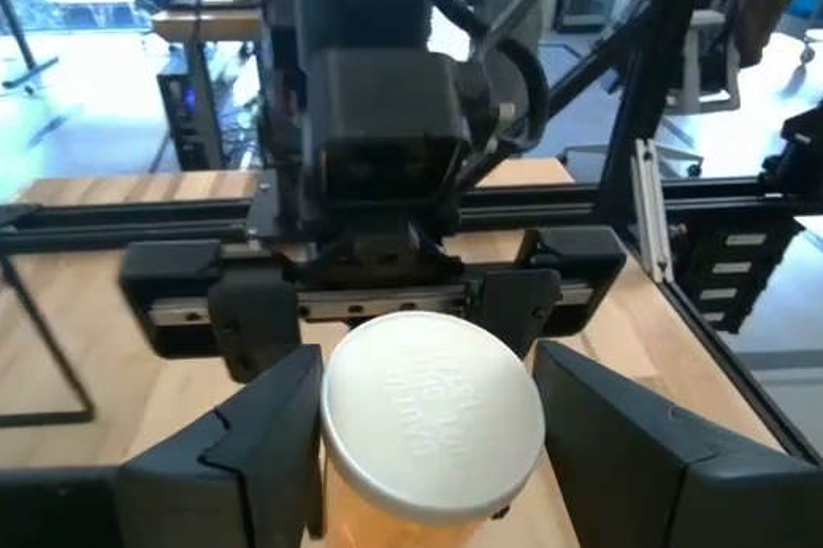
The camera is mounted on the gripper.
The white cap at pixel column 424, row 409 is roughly 4cm across.
